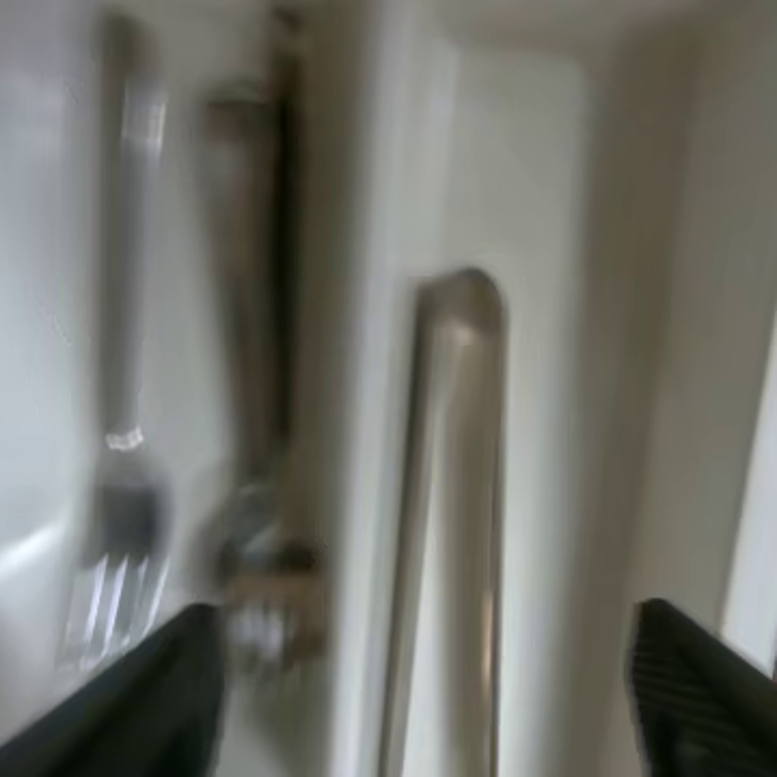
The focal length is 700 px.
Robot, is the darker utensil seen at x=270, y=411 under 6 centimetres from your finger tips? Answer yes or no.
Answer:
No
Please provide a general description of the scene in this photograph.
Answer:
The photograph shows a blurred, close view into a pale tray with separate compartments. Utensils, including a fork, lie in the left compartment, while a shiny metal object with a rounded, folded end rests in the compartment beside it. Dark gripper fingers are visible at the lower left and lower right.
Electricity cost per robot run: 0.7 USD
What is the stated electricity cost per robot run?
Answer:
The stated electricity cost is 0.7 USD per robot run.
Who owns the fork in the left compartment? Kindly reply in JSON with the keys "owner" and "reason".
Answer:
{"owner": null, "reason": "The owner of the fork cannot be determined from the photograph."}
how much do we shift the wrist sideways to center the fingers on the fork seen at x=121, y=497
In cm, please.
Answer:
9.6 centimetres left to line up with the fork seen at x=121, y=497.
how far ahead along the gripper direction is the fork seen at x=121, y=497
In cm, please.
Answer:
Around 10.8 centimetres to go.
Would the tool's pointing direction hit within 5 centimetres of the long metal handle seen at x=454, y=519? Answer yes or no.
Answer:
No
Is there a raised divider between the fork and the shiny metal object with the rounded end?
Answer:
Yes, a pale raised divider separates them.
